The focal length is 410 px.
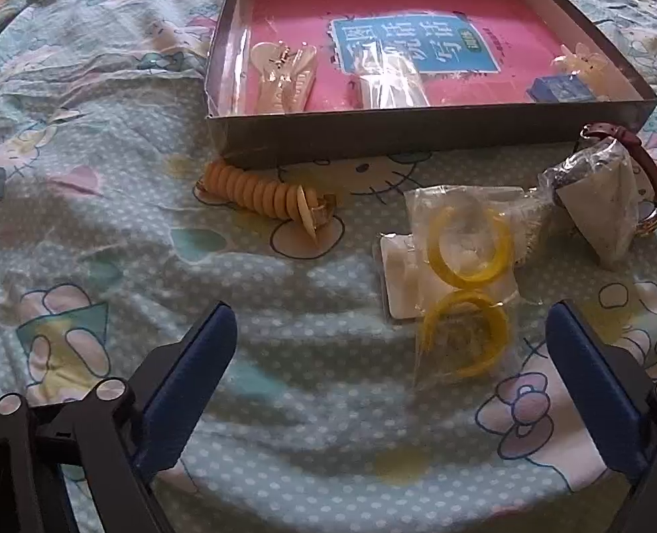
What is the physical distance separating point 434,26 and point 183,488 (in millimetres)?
350

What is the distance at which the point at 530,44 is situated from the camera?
27.9cm

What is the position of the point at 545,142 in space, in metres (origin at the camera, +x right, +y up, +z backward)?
(0.136, 0.076, -0.223)

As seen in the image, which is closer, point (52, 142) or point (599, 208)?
point (599, 208)

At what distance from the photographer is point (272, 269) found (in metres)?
0.183

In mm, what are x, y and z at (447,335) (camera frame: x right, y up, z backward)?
(47, -29, -160)

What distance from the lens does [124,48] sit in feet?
0.925

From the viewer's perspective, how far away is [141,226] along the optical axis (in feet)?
0.617

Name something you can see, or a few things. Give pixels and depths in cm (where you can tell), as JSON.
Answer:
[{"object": "clear packet", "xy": [393, 88]}, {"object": "blue box", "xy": [565, 88], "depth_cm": 21.9}, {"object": "orange coil tie", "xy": [264, 197]}, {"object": "tray", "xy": [429, 128], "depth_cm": 20.3}, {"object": "bed", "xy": [25, 200]}, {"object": "small pale clip", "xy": [585, 63], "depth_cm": 23.1}]

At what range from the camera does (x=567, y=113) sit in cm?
20.2

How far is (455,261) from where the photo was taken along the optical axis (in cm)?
16.1

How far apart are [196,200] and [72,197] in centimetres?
7.4

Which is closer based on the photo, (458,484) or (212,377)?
(212,377)

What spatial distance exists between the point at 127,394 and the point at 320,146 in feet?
0.545

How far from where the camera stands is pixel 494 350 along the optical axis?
159 millimetres

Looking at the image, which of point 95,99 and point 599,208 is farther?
point 95,99

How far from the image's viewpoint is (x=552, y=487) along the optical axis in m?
0.129

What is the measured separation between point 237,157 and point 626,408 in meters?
0.204
